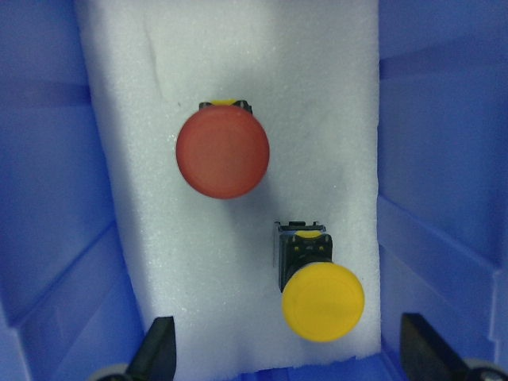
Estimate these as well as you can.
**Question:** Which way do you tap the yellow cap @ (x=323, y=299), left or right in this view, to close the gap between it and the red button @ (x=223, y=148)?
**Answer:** Left.

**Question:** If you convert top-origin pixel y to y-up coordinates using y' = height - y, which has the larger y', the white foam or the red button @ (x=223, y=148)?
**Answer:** The white foam.

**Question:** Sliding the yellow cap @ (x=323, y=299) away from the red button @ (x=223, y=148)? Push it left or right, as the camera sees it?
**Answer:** Right.

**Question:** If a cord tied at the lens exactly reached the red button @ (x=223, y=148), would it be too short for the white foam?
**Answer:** Yes.

